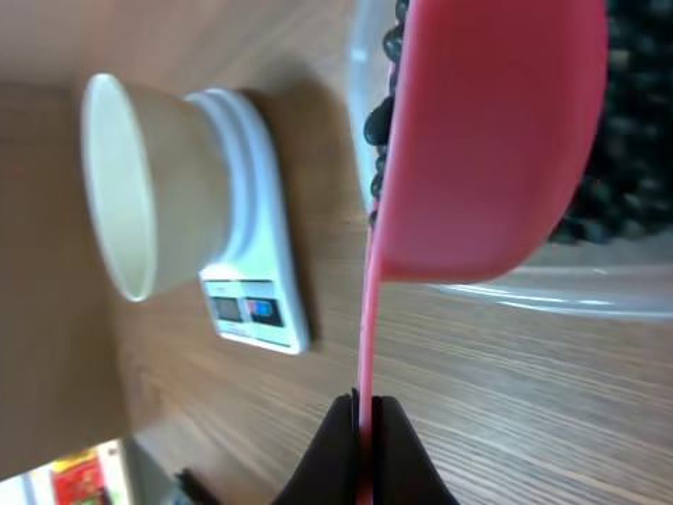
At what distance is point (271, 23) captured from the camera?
33.3cm

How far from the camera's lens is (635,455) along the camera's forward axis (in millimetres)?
176

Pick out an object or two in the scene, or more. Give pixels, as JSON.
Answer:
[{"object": "pink scoop", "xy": [494, 140]}]

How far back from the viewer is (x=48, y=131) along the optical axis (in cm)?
99.5

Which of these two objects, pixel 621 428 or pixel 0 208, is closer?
pixel 621 428

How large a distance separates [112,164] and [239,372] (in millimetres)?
240

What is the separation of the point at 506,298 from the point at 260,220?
7.83 inches

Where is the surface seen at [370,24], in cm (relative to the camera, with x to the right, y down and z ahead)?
(2.0, -12.9, 25.5)

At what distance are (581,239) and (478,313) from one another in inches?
3.62

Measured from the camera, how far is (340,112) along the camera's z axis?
0.289 metres

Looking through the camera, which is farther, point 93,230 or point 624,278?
point 93,230

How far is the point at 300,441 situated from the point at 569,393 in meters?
0.274

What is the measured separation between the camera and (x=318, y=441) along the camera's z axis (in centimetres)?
7.2

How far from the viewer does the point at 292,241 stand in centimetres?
36.1

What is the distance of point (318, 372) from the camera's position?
1.193 feet

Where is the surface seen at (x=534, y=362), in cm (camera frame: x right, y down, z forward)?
(9.3, 5.2, 20.7)

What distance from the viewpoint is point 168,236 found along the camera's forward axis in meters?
0.304

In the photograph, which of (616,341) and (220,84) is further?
(220,84)
